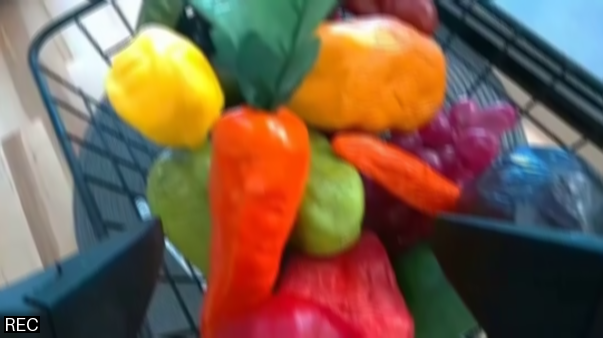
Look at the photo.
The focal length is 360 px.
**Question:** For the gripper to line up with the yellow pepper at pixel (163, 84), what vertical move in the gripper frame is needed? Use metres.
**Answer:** 0.034 meters up relative to the gripper axis.

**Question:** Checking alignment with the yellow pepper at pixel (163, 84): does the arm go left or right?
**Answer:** That's left.

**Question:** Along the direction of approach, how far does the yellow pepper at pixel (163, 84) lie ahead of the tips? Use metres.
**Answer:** The yellow pepper at pixel (163, 84) is 0.071 meters ahead.

